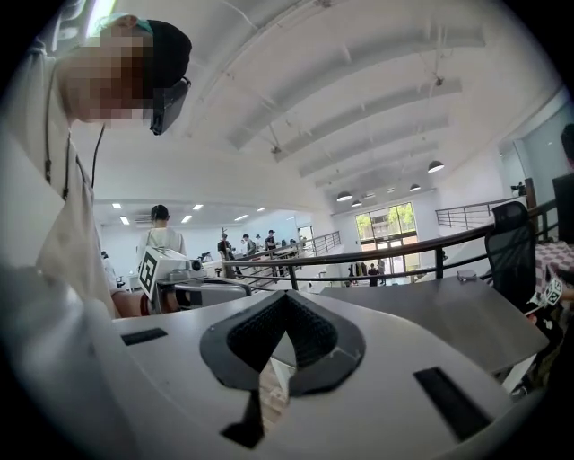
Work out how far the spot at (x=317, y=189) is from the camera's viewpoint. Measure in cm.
614.0 centimeters
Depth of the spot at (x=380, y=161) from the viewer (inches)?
169.0 inches
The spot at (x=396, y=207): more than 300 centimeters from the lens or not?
yes
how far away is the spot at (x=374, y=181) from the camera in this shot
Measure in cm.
555.1 centimeters
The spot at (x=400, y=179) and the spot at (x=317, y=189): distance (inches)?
159.2 inches
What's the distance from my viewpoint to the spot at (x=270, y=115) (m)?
2.275 meters
